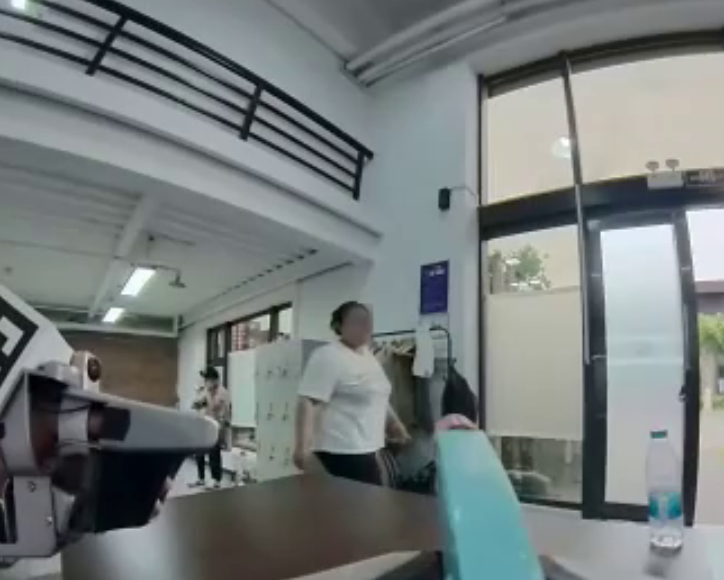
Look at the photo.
From this vantage point, how far off is the spot at pixel (450,203)?

Roughly 10.0 feet.

Tell me the distance from the viewpoint to the spot at pixel (556,230).

8.5 feet or so.

How long would a straight line from the spot at pixel (383,185) to the spot at pixel (551,432) be?

Roughly 9.7 feet in a straight line.

The spot at pixel (414,230) and the spot at pixel (450,203): distance?

Approximately 1.4 feet.

What's the camera's distance to the spot at pixel (628,349)?

The camera is 6.3 feet from the spot at pixel (628,349).

The spot at pixel (383,185) nearer to the lens than the spot at pixel (417,470)? Yes or no?

no

